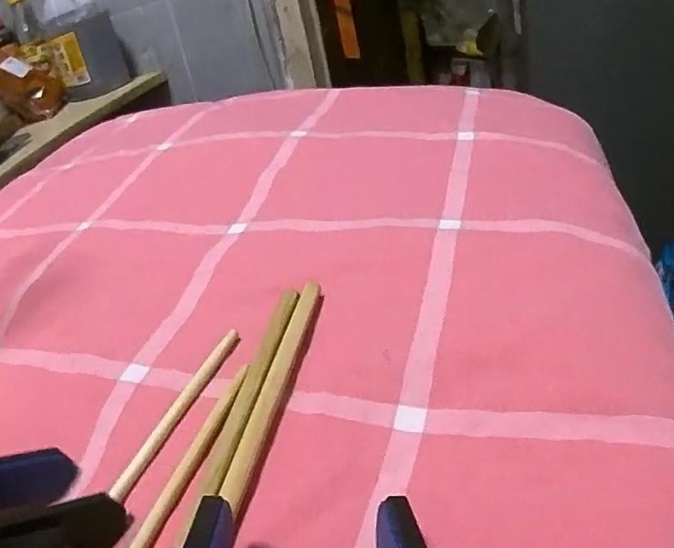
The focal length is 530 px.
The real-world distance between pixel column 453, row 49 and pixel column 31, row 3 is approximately 56.4 in.
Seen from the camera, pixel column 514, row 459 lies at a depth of 5.6 in.
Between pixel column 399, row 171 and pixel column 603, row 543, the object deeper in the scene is pixel column 399, row 171.
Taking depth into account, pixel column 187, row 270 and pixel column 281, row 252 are 1.8 in apart.
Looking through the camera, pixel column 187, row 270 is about 9.7 in away.
